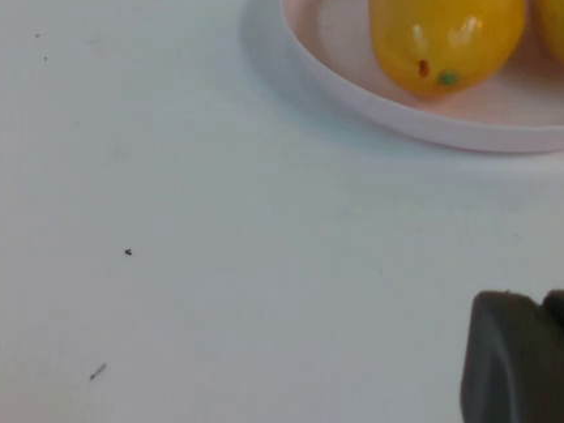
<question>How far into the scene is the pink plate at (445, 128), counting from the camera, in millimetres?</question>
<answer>319 mm</answer>
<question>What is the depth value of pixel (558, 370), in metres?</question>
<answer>0.092 m</answer>
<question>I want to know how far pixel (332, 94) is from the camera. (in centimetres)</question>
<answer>34.3 cm</answer>
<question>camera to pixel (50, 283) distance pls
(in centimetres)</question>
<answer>26.8 cm</answer>
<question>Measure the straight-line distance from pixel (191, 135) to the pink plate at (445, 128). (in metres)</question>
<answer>0.104 m</answer>
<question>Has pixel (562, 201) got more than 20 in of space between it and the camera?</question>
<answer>No</answer>
